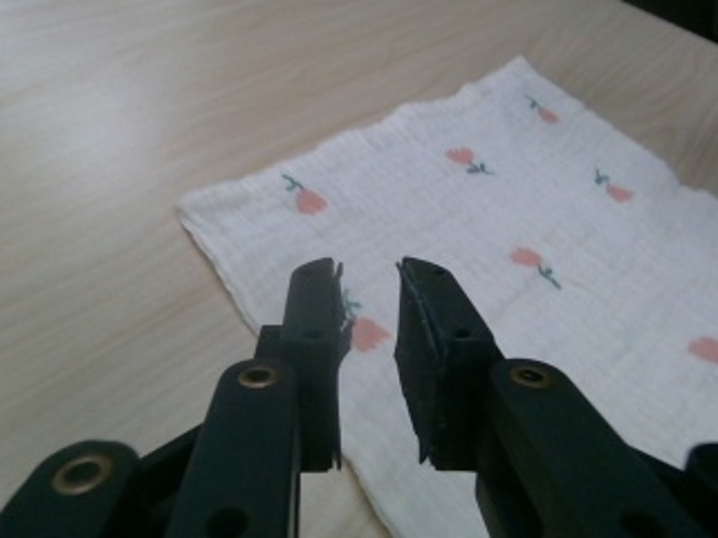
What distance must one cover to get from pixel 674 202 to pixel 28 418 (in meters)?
0.34

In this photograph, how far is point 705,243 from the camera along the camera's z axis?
0.28 m

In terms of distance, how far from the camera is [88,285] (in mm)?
190

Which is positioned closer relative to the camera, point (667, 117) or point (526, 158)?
point (526, 158)

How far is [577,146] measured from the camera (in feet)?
1.05

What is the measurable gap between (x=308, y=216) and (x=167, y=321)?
8.5 cm

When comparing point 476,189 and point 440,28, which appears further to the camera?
point 440,28

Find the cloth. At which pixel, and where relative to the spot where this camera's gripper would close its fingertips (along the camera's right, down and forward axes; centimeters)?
(544, 225), offset (9.7, -3.1, 15.2)

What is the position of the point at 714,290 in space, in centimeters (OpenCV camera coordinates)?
(18.0, 1.1, 26.0)

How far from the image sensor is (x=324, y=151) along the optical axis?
10.63 inches

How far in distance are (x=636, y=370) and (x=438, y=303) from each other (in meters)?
0.17

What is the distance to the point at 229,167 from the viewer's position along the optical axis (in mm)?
248

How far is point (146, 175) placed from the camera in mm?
232

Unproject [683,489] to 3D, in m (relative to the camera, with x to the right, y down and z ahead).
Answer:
(0.038, 0.026, 0.061)

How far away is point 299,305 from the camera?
0.08 metres

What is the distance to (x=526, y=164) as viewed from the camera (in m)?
0.30

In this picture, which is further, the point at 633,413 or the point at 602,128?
the point at 602,128

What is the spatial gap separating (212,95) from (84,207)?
0.357 feet
